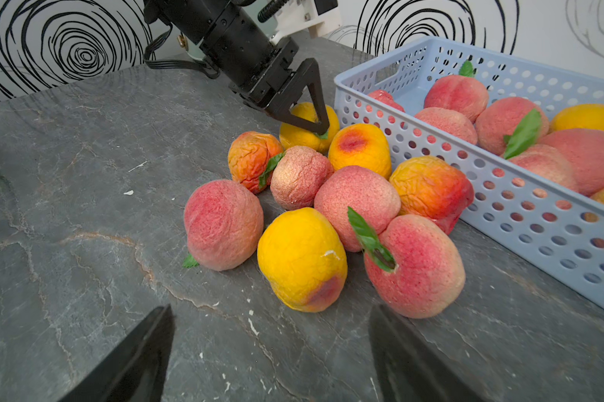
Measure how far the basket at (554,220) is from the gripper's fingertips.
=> 10.1 inches
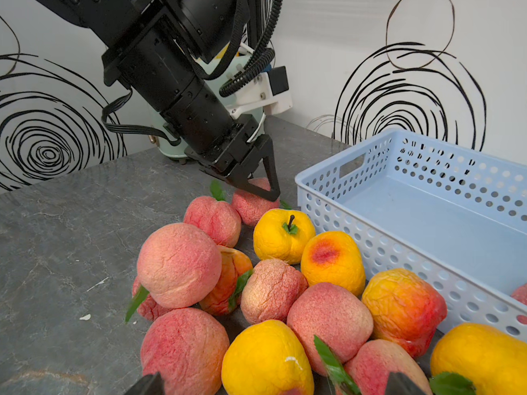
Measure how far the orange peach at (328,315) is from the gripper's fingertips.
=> 4.7 inches
